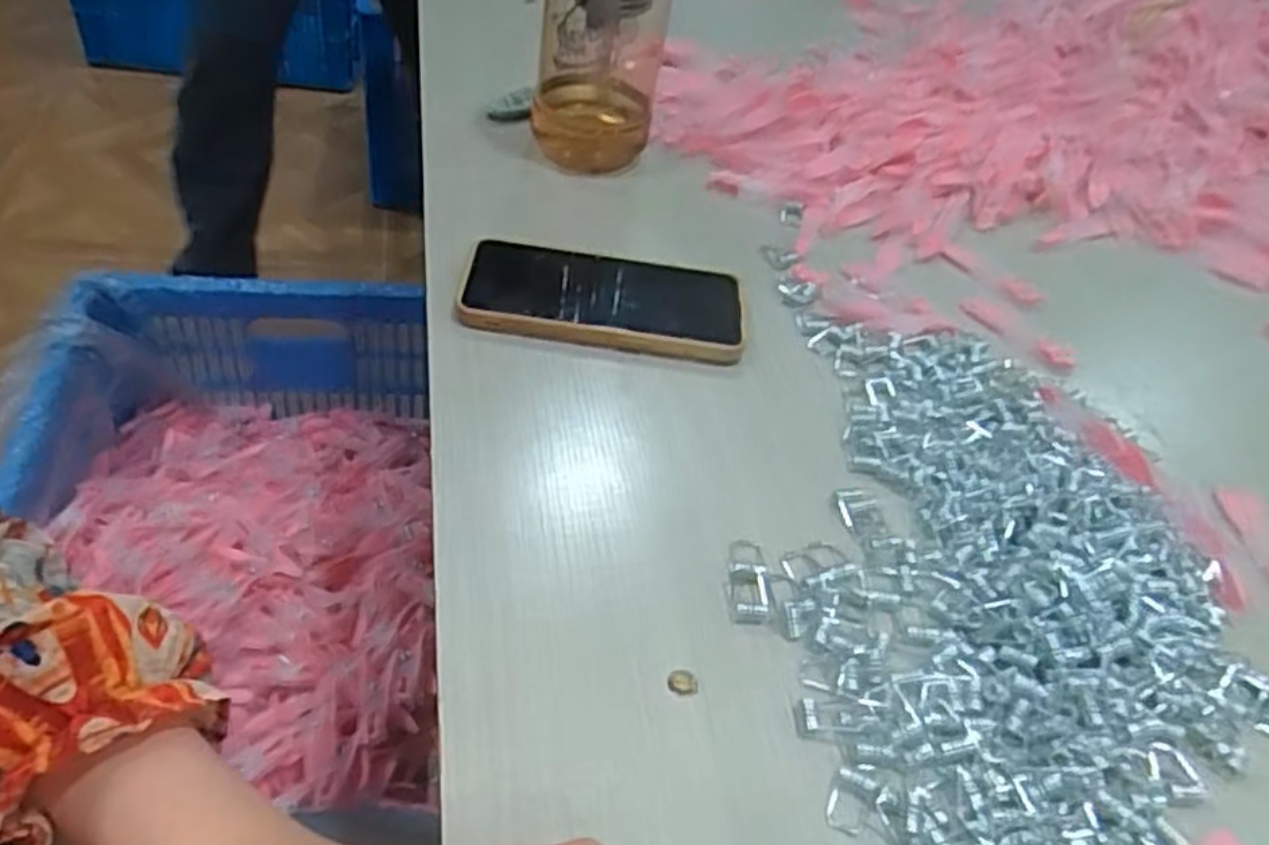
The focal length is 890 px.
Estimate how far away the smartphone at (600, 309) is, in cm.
50.1
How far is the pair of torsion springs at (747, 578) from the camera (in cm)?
38.2
